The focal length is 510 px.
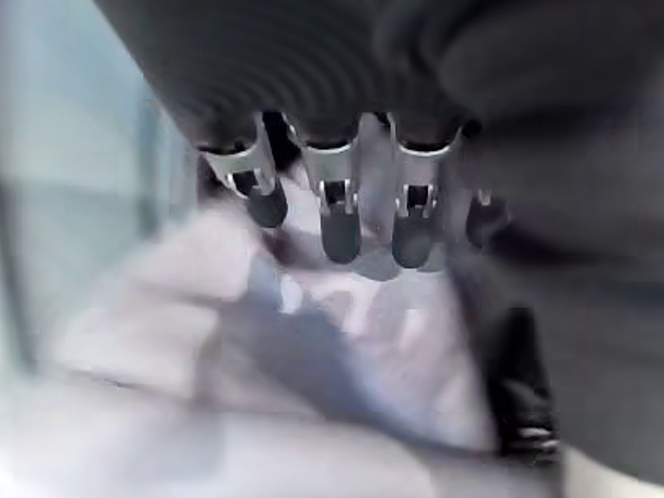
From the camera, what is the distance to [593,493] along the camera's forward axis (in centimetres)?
7.6

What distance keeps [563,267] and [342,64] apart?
0.040m

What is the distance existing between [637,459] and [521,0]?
0.213 feet

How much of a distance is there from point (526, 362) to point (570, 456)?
4.9 cm

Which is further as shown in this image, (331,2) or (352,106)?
(352,106)

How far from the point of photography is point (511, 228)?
0.068 meters

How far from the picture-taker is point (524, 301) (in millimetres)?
72

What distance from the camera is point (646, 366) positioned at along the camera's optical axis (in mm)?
61

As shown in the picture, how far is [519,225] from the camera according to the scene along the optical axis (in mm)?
66

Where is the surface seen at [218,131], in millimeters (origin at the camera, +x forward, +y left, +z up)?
(101, 21, 21)

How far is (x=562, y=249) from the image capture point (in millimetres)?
63

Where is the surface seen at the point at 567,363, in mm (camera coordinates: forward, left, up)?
(71, -35, -17)

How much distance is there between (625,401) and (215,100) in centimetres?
7.9

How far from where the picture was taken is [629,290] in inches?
2.28

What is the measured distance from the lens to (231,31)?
0.069 metres

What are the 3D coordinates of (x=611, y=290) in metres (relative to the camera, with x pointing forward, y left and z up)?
(0.059, -0.035, -0.005)

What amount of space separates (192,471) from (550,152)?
0.341ft

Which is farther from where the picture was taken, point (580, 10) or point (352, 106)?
point (352, 106)

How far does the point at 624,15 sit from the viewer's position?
4.4 centimetres

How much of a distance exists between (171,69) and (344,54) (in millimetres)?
27
